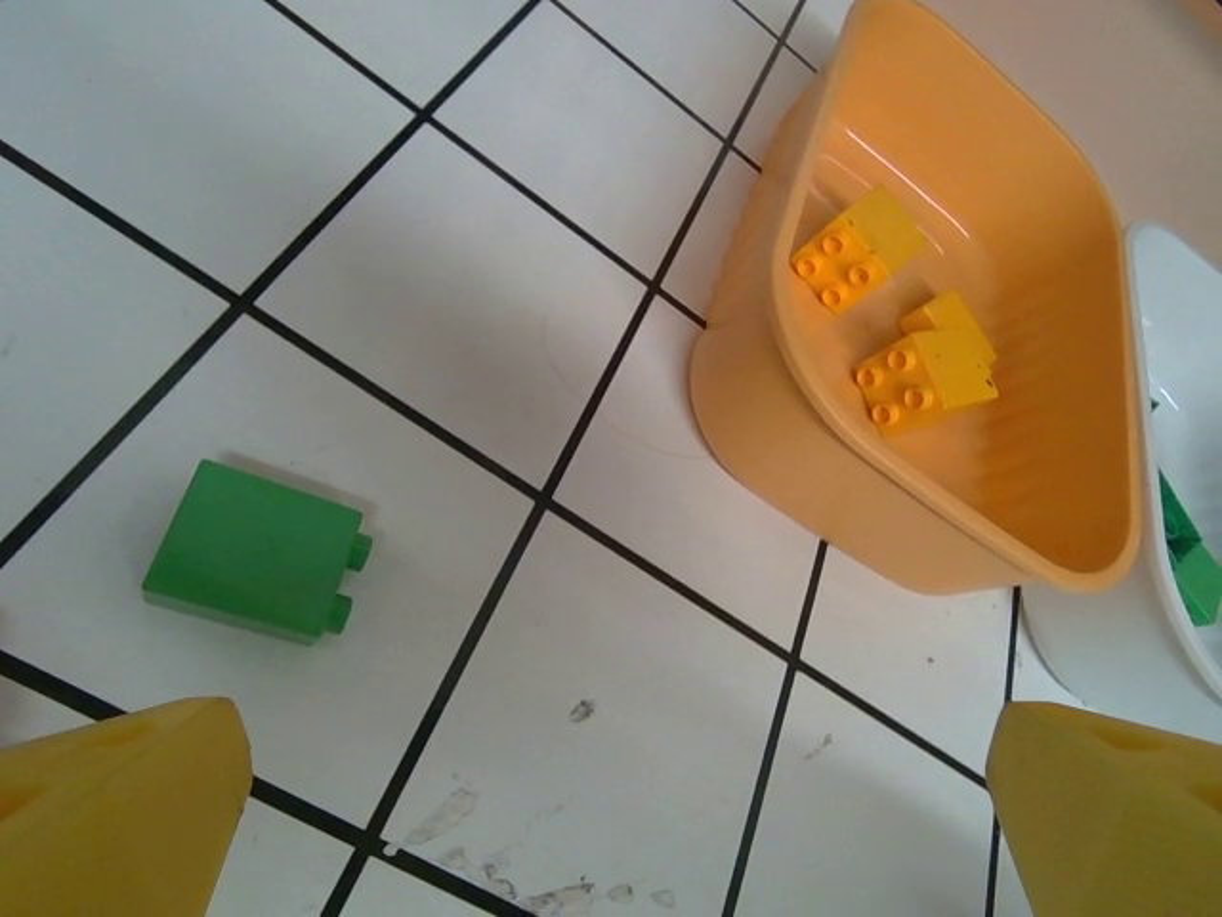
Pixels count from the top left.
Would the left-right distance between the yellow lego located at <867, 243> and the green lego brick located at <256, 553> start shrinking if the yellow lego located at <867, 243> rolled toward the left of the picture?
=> Yes
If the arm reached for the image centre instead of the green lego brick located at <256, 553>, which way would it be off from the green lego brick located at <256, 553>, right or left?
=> Right
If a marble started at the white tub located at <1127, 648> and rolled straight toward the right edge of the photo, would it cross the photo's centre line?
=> No
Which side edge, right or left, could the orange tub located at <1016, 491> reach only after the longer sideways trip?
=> Left
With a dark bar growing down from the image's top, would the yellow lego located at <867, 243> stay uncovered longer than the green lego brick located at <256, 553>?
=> No
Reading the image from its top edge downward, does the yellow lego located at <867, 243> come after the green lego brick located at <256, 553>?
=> No
